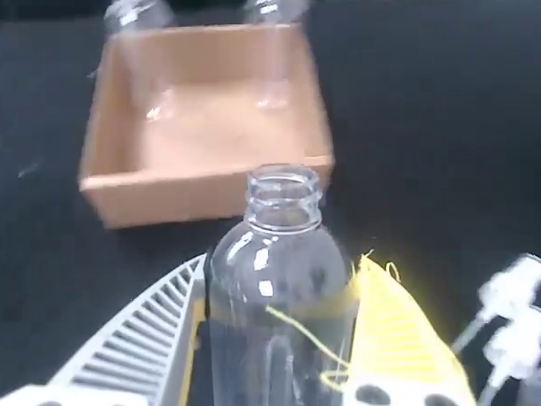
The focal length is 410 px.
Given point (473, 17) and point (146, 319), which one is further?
point (473, 17)

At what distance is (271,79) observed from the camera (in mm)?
366

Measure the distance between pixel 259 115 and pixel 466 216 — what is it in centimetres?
19.0

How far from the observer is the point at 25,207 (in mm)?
316

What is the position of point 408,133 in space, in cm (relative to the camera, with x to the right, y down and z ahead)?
(12.0, -6.1, 35.8)

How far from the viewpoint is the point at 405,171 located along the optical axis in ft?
1.095

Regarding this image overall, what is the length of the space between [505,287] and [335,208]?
0.405 ft

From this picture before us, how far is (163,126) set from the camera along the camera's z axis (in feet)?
1.188

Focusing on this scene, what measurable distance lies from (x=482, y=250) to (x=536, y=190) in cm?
7.7

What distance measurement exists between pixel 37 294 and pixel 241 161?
0.577ft

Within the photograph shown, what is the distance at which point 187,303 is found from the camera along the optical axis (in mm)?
106

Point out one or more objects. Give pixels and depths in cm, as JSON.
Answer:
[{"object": "bottle", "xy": [275, 278], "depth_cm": 11.0}]

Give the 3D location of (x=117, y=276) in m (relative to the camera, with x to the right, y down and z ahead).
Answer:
(-0.105, 0.050, 0.281)

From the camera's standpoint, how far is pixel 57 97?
1.277 ft

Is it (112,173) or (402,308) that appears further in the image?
(112,173)

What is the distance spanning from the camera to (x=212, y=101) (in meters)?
0.380

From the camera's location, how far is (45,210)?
12.34 inches

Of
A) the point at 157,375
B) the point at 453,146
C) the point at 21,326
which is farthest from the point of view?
the point at 453,146
